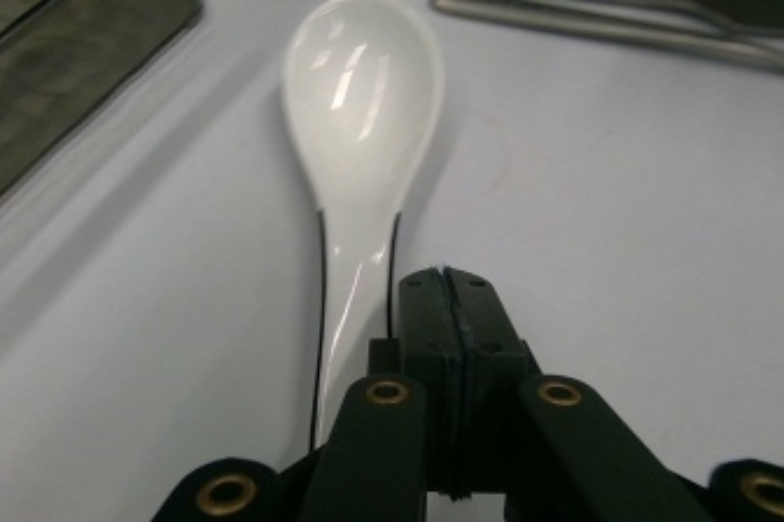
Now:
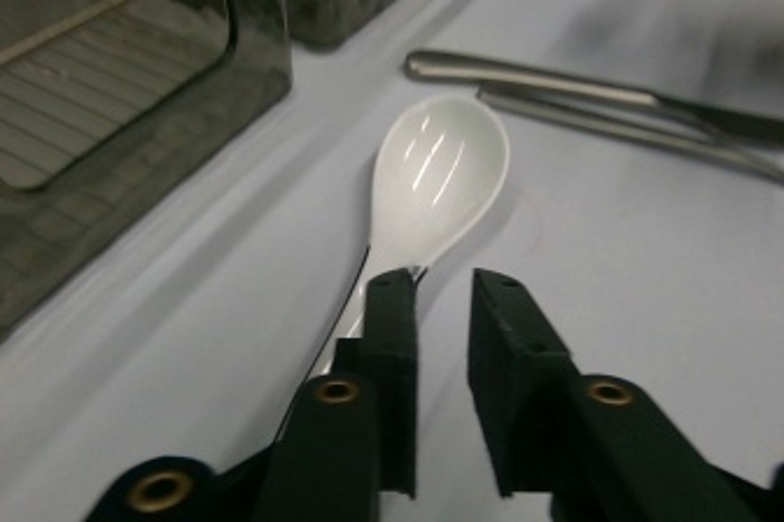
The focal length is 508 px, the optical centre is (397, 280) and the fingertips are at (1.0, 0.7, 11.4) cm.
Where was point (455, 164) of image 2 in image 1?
[382, 84]
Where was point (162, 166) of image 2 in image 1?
[42, 119]
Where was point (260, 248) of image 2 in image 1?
[168, 209]
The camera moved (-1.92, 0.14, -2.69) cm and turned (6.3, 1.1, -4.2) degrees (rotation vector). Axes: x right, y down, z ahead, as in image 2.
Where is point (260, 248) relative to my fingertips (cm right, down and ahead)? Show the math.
In image 1: (168, 209)
Lens distortion: small
With the camera's turn undone = (168, 209) rotated by (-6.3, -1.1, 4.2) degrees = (163, 248)
Parallax in x = 163 - 260 = -97 px
Pixels from centre = 163 - 397 = -234 px
Depth = (focal length · move right - pixels from centre · move ahead) / parallax = (508 · (-1.92) - (-234) · (-2.69)) / (-97) = (-975.36 - 629.46) / (-97) = -1604.82 / (-97) = 16.5 cm
Right of the camera = (x - centre x) · depth / focal length = (260 - 397) · 16.5 / 508 = -4.4 cm
Down from the camera = (y - centre y) · depth / focal length = (248 - 280) · 16.5 / 508 = -1.0 cm
Offset = (right, down, depth) - fingertips = (-4.4, -1.0, 16.5) - (1.0, 0.7, 11.4) = (-5.4, -1.7, 5.1) cm
Is that point where the fingertips would close? no
